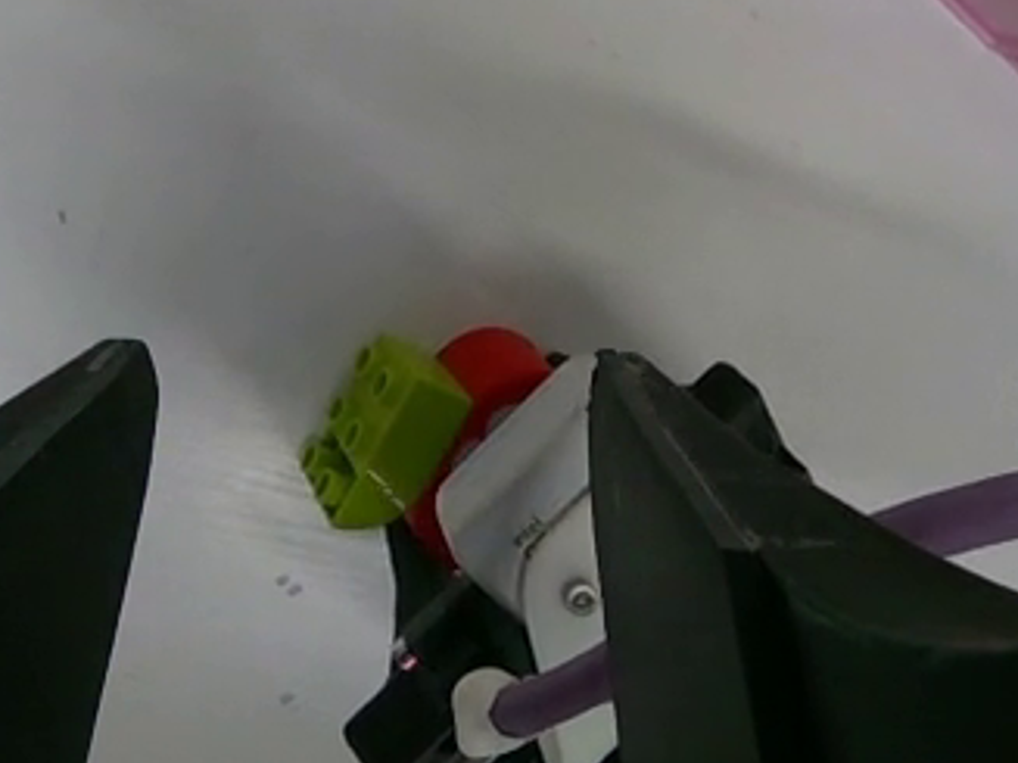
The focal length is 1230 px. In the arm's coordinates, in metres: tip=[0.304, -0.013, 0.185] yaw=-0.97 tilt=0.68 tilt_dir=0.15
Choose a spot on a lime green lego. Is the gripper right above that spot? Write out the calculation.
Lime green lego: pixel (400, 409)
Going straight down, the gripper lands at: (153, 117)
Gap right in the picture: about 0.056 m
Gap up in the picture: about -0.075 m
Picture right, in the arm's axes = (cos(yaw), sin(yaw)) = (cos(-0.97), sin(-0.97)) = (0.565, -0.825)
Picture up, in the arm's axes = (-sin(yaw), cos(yaw)) = (0.825, 0.565)
Move = gap right * picture right + gap up * picture up = 0.056 * (0.565, -0.825) + (-0.075) * (0.825, 0.565) = (-0.030, -0.089) m
New position = tip + move = (0.304, -0.013) + (-0.030, -0.089) = (0.274, -0.102) m
Distance to move = sqrt((-0.030)^2 + (-0.089)^2) = 0.094 m
Lined up (within 0.02 m)? 0.094 >= 0.02, so no
